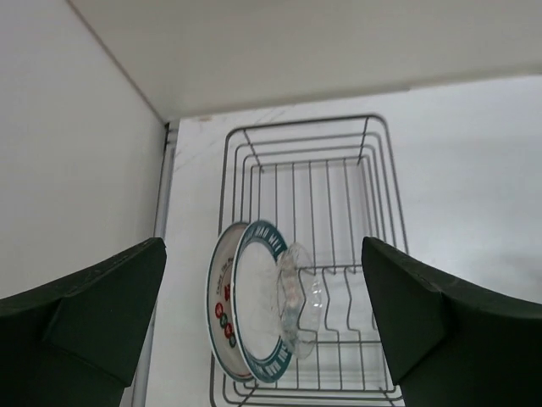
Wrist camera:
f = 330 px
Relative to the end effector, the plate seen at [223, 338] falls on the left.
Moving straight along its axis, the tool tip reaches the level of the plate seen at [223, 338] after 3.5 centimeters.
